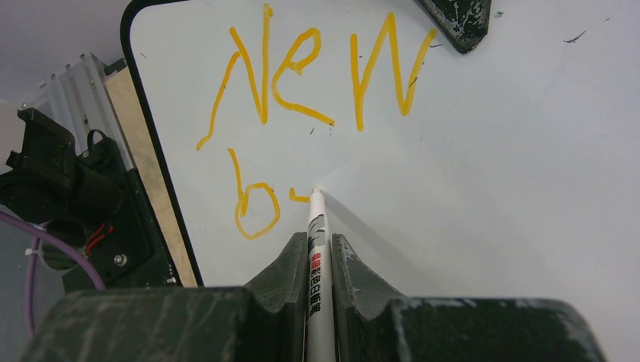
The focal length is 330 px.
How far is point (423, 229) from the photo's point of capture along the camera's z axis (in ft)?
0.59

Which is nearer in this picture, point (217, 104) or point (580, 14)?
point (580, 14)

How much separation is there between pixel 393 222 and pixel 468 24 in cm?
10.1

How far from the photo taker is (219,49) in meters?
0.16

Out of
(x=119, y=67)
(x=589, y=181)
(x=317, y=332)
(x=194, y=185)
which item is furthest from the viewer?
(x=119, y=67)

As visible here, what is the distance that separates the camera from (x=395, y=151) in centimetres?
16.3

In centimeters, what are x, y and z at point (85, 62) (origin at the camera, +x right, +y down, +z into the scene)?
(-38.4, -19.5, 54.5)

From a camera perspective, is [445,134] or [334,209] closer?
[445,134]

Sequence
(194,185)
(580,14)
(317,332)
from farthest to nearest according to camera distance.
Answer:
(194,185) → (580,14) → (317,332)

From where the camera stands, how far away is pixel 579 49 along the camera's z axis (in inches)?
5.05

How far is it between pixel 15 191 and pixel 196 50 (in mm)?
252

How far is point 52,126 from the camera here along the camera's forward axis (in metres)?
0.32

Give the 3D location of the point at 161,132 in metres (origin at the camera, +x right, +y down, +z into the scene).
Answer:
(-0.091, -0.027, 0.190)

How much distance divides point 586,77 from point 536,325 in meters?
0.14

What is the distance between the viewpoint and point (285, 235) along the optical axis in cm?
20.3

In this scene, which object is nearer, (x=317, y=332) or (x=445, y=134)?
(x=317, y=332)

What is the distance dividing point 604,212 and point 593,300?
5.5 centimetres

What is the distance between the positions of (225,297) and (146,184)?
0.45 meters

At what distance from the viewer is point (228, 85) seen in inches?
6.63

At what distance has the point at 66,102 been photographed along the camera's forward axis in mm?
519

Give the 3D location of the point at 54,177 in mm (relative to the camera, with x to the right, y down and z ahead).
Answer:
(-245, -3, 307)

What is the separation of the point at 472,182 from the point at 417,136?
1.42 inches

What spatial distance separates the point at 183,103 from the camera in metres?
0.18
